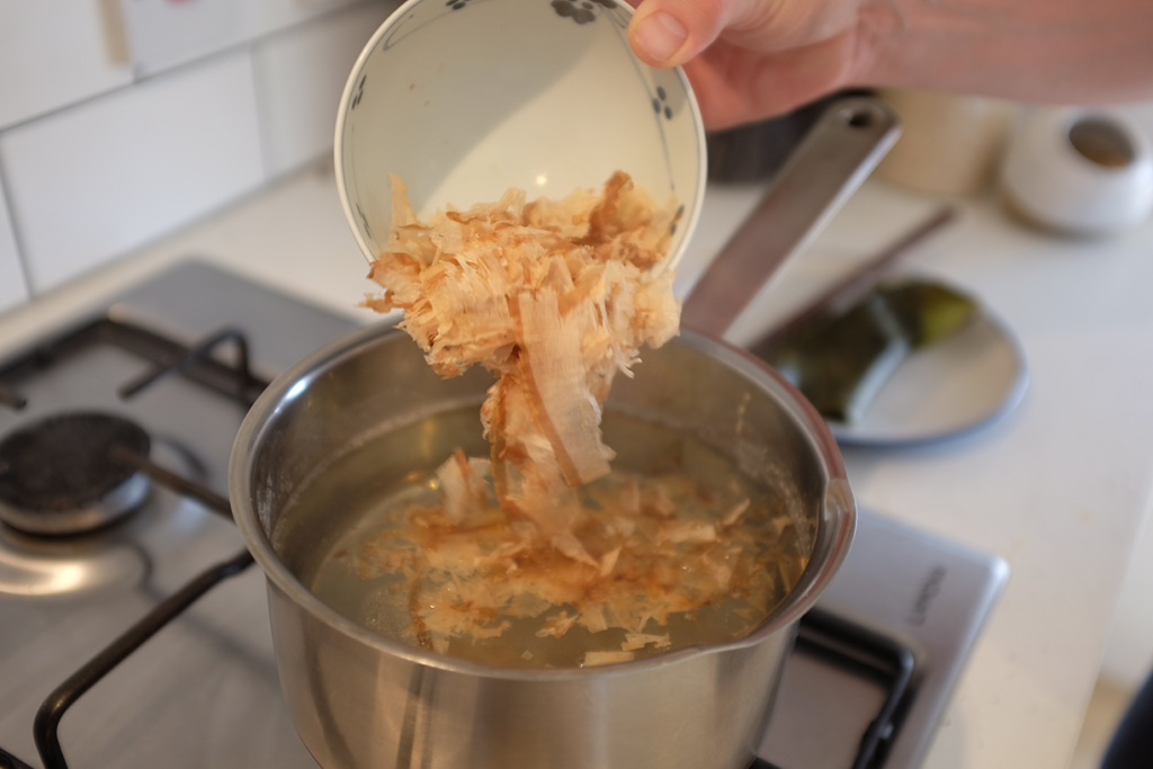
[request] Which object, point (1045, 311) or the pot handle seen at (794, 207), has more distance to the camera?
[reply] It would be point (1045, 311).
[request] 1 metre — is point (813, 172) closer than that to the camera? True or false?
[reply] True.
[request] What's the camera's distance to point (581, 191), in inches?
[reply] Roughly 19.0 inches.
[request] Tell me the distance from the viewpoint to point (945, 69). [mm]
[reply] Around 605 millimetres.
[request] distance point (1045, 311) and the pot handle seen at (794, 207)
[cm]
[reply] ~22.4 centimetres
